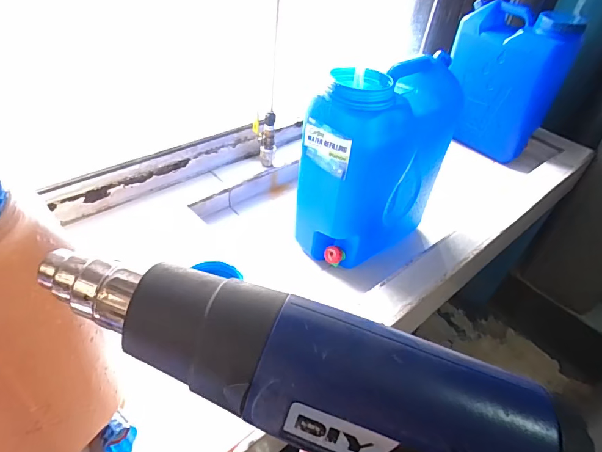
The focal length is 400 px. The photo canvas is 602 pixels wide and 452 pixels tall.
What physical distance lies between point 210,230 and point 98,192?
9.94 inches

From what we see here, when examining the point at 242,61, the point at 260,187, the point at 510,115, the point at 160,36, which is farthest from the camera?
the point at 510,115

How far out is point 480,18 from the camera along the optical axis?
1197 millimetres

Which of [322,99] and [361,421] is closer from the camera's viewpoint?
[361,421]

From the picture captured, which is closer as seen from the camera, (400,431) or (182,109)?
(400,431)

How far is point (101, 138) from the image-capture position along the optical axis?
825mm

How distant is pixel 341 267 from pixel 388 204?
173 mm

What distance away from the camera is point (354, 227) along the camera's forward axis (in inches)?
31.62

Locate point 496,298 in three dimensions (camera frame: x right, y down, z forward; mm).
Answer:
(836, 313, 1710)

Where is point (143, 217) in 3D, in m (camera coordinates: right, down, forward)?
(-0.348, -0.018, 0.884)

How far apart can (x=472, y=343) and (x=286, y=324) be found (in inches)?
68.53

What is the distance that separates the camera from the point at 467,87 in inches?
50.09

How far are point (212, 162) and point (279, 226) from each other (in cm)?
23.6

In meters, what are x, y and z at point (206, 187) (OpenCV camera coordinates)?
(-0.231, -0.093, 0.978)

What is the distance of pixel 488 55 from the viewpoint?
118.9 cm

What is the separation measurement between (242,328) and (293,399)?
0.040 m

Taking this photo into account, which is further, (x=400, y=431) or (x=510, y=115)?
(x=510, y=115)

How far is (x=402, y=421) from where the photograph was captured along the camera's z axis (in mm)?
171

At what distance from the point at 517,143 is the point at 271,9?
900 millimetres

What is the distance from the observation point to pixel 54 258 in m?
0.222

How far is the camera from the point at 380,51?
1.425 metres

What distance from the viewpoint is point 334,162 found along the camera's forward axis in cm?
71.3

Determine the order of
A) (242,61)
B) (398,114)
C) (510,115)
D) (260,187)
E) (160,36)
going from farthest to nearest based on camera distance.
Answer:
(510,115) > (260,187) > (242,61) > (160,36) > (398,114)
